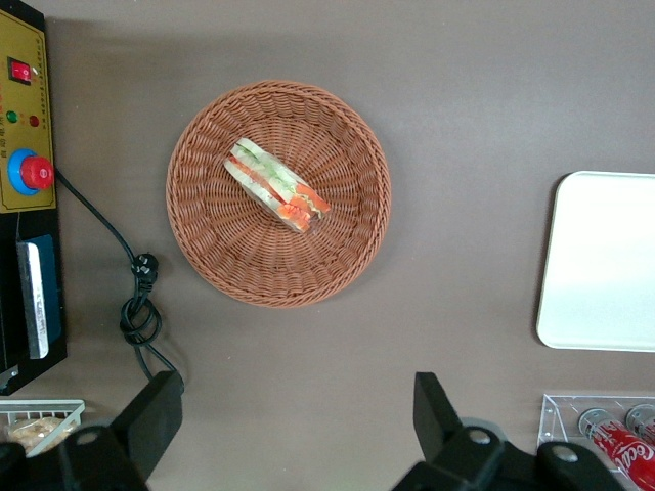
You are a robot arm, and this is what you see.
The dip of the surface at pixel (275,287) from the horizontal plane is 51 deg.
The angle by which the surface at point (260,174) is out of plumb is 42 deg.
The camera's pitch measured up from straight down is 10 deg.
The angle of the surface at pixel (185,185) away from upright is 28 deg.
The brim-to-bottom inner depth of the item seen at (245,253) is 44 millimetres.
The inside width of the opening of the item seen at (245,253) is 273 millimetres.
